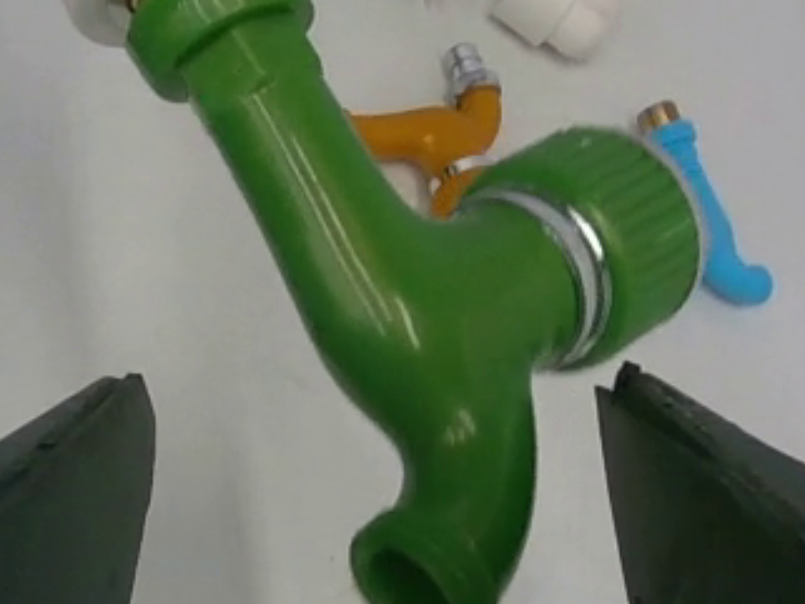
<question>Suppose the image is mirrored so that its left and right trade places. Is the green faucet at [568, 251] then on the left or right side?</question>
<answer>left</answer>
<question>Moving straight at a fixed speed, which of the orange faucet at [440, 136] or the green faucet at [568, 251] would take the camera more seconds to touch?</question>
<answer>the orange faucet</answer>
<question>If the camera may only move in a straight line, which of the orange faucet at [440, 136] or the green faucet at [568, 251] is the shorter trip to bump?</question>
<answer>the green faucet</answer>
